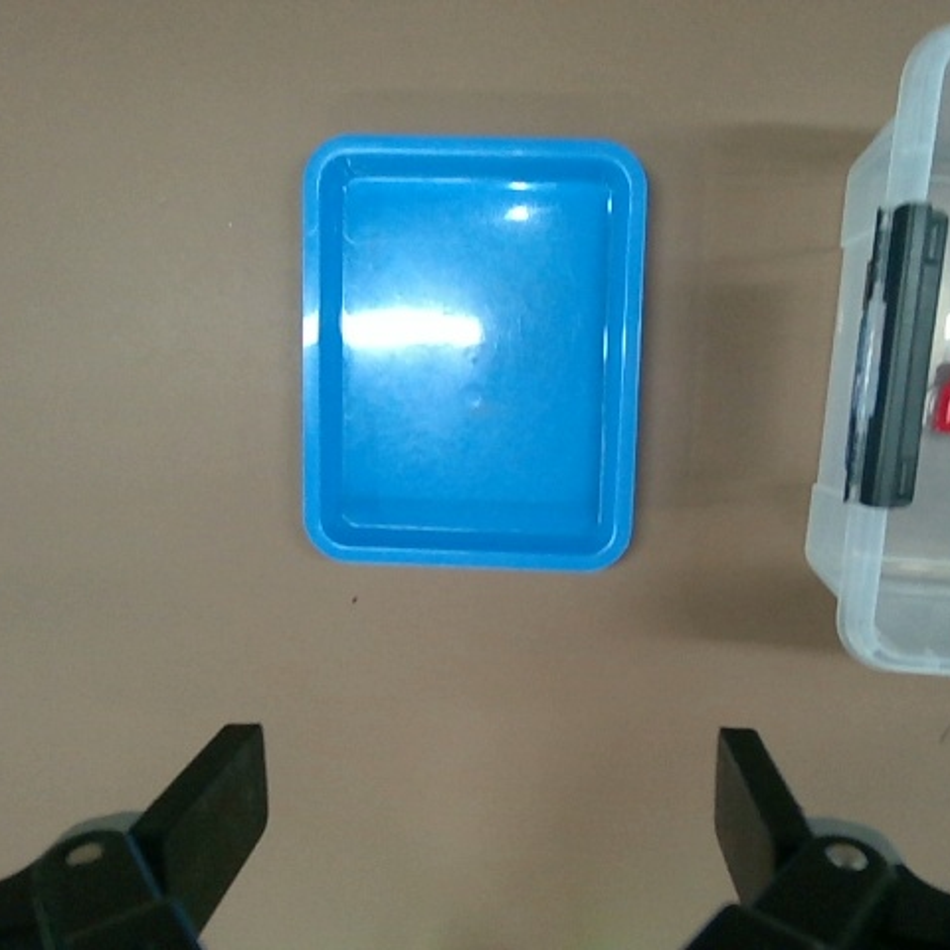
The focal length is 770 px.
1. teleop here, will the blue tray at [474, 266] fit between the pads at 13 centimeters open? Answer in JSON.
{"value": false}
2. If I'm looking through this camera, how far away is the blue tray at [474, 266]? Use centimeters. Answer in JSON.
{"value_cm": 61.5}
